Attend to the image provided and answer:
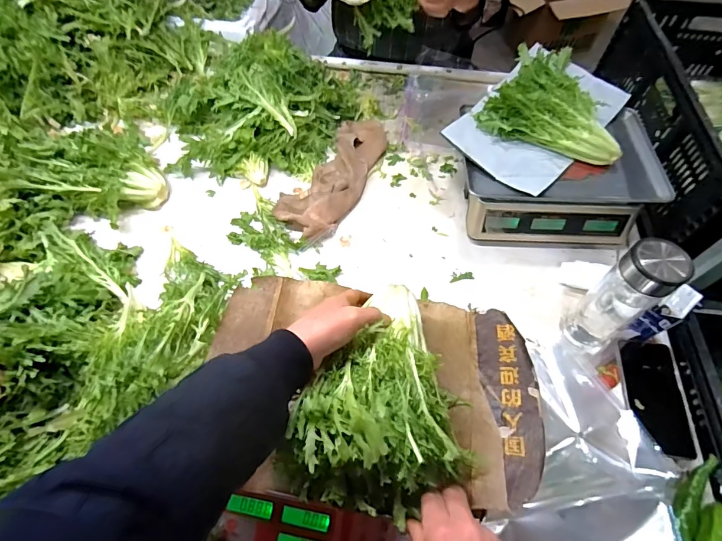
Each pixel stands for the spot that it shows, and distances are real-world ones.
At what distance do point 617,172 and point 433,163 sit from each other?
0.34m

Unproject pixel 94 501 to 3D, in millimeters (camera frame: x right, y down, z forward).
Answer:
(-175, 151, 262)

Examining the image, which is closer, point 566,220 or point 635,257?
point 635,257

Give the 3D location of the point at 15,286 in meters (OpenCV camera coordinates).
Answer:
(-0.476, 0.022, 0.552)

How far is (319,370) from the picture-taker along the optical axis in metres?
0.41

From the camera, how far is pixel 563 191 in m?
0.67

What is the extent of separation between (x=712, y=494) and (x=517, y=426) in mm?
310

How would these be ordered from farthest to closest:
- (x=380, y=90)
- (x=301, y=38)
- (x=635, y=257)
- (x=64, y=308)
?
(x=301, y=38) → (x=380, y=90) → (x=64, y=308) → (x=635, y=257)

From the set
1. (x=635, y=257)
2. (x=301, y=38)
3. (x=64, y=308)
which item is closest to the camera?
(x=635, y=257)

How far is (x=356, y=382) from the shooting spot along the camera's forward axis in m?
0.40

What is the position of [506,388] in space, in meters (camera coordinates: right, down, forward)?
(0.169, 0.137, 0.464)

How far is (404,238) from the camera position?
0.75 m

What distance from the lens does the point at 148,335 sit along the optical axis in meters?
0.55

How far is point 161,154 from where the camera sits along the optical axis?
851 mm

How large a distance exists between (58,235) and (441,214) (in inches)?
26.43

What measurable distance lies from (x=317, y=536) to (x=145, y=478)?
0.26m

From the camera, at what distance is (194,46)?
0.99 meters

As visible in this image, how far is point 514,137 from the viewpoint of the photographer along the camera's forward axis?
710 mm

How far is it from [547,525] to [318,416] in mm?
351

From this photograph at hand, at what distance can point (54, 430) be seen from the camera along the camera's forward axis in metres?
0.55

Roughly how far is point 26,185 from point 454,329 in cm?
77.5

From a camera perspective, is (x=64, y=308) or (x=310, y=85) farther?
(x=310, y=85)

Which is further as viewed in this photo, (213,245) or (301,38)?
(301,38)
